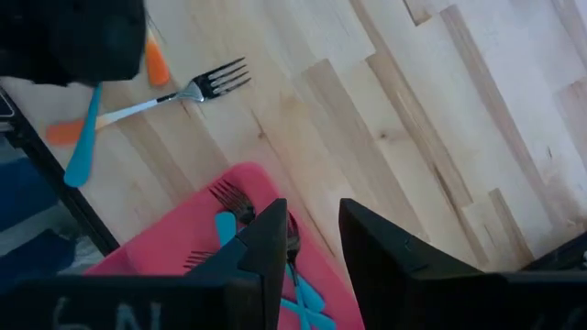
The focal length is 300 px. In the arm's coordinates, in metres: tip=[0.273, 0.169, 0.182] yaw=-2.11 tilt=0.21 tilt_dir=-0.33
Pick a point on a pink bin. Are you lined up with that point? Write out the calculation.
Pink bin: at (174, 233)
Where the gripper would land: (312, 152)
Offset right in the image ≈ -0.140 m
Offset up in the image ≈ -0.083 m
Image right, in the arm's axes = (cos(yaw), sin(yaw)) = (cos(-2.11), sin(-2.11)) = (-0.513, -0.858)
Image up, in the arm's axes = (-sin(yaw), cos(yaw)) = (0.858, -0.513)
Move = offset right × image right + offset up × image up = -0.140 × (-0.513, -0.858) + (-0.083) × (0.858, -0.513) = (0.001, 0.163) m
New position = tip + move = (0.273, 0.169) + (0.001, 0.163) = (0.274, 0.332) m
Length of the move = √(0.001² + 0.163²) = 0.163 m
Lined up (within 0.02 m)? 0.163 ≥ 0.02, so no
